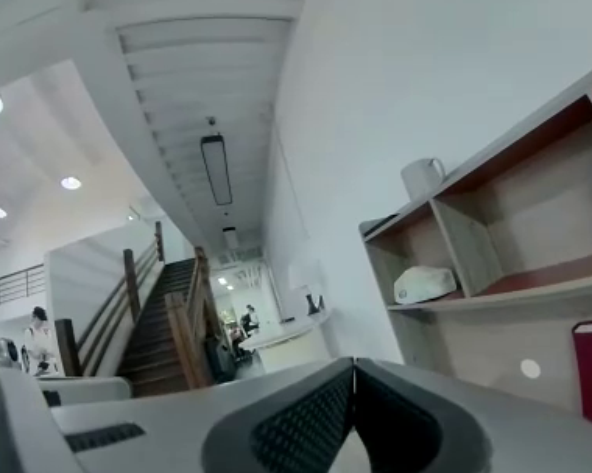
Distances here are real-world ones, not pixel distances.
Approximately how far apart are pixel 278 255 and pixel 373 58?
2.946m

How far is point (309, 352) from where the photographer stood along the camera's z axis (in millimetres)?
1067

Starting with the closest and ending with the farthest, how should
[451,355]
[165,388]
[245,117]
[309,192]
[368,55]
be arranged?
[451,355] < [368,55] < [309,192] < [245,117] < [165,388]

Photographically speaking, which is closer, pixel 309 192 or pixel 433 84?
pixel 433 84

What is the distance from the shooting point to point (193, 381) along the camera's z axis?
213.5 cm

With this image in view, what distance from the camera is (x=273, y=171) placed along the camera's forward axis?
2603mm

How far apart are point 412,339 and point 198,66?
2.188m

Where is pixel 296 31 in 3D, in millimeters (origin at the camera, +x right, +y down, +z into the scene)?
(-71, -1302, 1272)

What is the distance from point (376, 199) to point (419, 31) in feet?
1.806

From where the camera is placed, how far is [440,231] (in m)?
0.537

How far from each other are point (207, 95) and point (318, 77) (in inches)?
49.09

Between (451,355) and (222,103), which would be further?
(222,103)

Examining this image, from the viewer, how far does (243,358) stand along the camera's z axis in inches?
172.77

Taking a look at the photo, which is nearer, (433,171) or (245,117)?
(433,171)

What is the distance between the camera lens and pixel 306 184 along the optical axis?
1579 millimetres

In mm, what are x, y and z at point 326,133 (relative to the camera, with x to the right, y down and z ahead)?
(133, -514, 1117)

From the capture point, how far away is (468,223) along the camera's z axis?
389 millimetres

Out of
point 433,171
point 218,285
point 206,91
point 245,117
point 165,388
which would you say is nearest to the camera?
point 433,171

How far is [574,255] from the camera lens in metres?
0.219

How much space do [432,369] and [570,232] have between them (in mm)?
570

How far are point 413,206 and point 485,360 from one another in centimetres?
45.7

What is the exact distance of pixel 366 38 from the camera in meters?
0.658

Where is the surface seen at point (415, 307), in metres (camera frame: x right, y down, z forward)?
(0.279, 0.172, 0.496)
